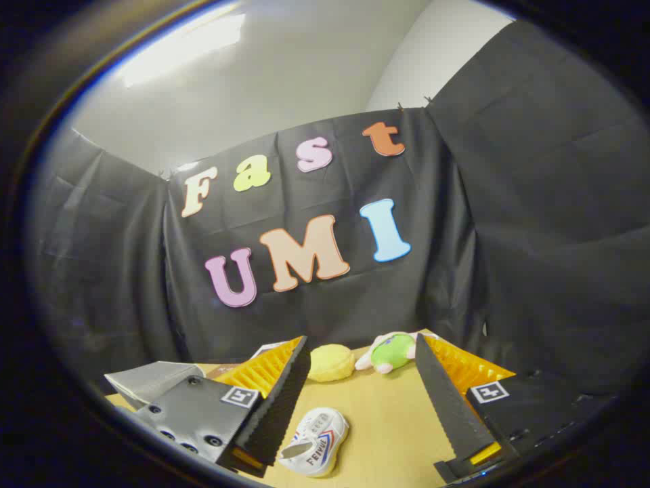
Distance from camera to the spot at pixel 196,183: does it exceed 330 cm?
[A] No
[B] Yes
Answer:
A
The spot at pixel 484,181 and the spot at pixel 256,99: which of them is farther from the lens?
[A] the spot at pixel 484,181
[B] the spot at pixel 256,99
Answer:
B
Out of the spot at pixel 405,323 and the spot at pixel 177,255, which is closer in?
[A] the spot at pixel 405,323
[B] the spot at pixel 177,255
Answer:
A
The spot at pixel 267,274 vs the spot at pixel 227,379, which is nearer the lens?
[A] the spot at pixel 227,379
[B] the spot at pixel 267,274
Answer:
A
